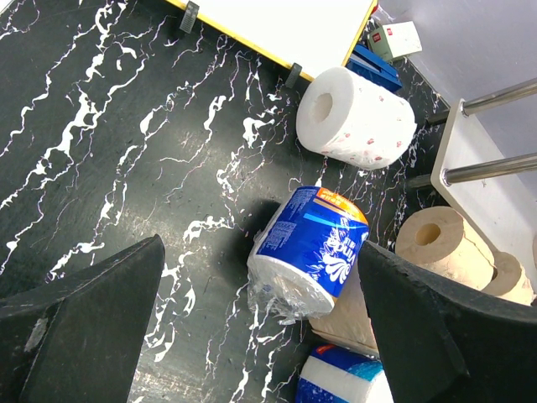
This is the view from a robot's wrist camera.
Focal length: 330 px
Does the right side of the frame lie nearer to the white roll near (351, 121) than the left side does? yes
If a hook dragged the tan roll near (437, 239) horizontally until it lined up with the picture's centre, would it move left or right? left
If the robot exchanged the positions of the white roll near (351, 121) and the tan roll near (437, 239), would the tan roll near (437, 239) appear on the left or right of the white roll near (351, 121)? left
